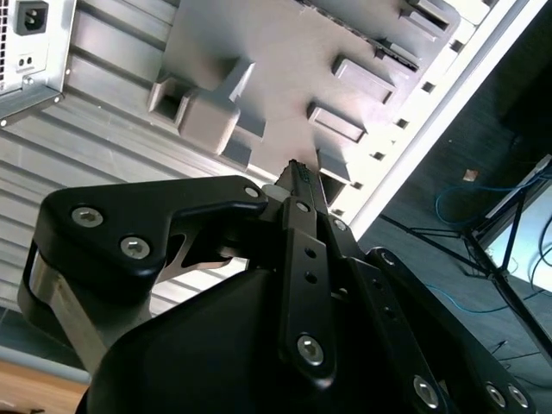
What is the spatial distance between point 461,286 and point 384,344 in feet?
5.727

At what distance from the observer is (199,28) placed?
29.4cm

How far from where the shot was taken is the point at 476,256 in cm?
118.2

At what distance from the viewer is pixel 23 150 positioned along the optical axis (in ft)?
1.208

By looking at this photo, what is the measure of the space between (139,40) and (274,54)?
12.4 centimetres

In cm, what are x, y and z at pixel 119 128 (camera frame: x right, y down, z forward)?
(-16.1, -7.9, 35.1)

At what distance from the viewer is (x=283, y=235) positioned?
0.338 feet

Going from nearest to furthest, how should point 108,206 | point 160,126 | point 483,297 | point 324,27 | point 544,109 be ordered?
point 108,206
point 324,27
point 160,126
point 544,109
point 483,297

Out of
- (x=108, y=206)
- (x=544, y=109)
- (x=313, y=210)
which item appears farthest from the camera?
(x=544, y=109)

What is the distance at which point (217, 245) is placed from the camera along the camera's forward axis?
11.2cm

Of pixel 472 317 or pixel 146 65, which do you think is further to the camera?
pixel 472 317

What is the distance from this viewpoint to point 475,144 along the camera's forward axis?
1.191 metres

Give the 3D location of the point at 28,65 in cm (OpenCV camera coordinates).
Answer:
(-20.9, -11.7, 28.6)

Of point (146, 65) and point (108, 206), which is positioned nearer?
point (108, 206)

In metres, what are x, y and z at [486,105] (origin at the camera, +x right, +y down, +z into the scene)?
(0.698, -0.326, 1.119)

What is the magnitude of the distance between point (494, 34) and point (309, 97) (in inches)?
6.59

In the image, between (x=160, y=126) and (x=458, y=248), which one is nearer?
(x=160, y=126)

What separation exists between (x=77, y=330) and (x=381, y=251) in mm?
96

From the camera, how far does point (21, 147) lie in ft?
1.203

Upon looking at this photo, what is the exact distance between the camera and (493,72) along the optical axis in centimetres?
106.2

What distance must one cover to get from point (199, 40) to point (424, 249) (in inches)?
54.92

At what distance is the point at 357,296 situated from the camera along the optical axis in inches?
3.60

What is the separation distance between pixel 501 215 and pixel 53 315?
1.373 meters
